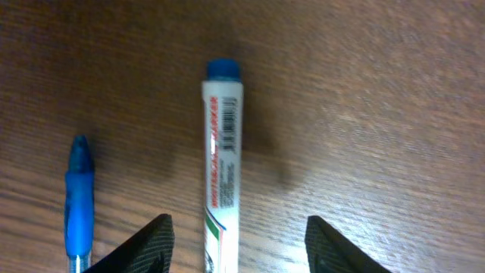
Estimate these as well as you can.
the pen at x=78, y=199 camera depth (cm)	11.0
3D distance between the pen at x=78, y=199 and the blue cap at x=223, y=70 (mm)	87
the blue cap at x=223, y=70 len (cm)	1.2
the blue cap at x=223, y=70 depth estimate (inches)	3.7
